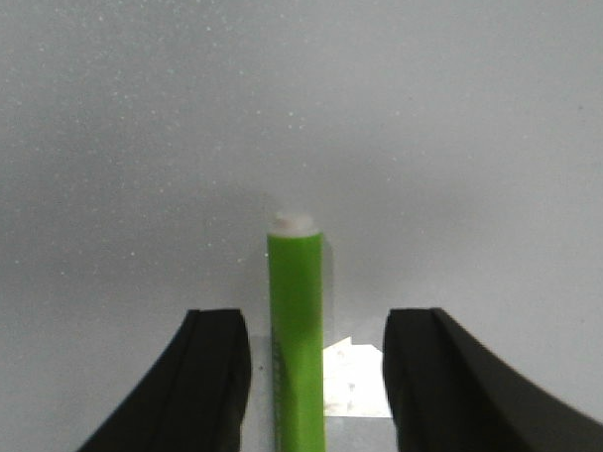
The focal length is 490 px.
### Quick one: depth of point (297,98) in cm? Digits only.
14.7

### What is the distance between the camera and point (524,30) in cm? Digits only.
14.9

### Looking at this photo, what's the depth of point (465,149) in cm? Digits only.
15.1

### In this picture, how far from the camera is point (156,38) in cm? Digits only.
14.4

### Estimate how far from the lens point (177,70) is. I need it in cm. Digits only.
14.5

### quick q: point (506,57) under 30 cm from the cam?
Yes.

